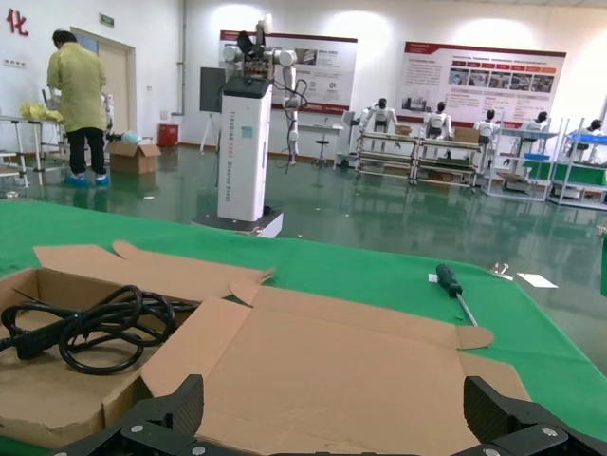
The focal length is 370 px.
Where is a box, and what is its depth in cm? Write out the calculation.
Position in the image: (465, 135)
Edges: (454, 133), (478, 136)
Apparent span = √((478 − 454)² + (136 − 133)²) = 24 px
Actual span ≈ 36.8 cm
Depth = focal length × actual span / apparent span = 370 × 36.8 / 24 = 567.3 cm
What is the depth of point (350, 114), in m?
6.21
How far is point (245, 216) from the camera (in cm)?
258.4
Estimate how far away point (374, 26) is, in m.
6.07
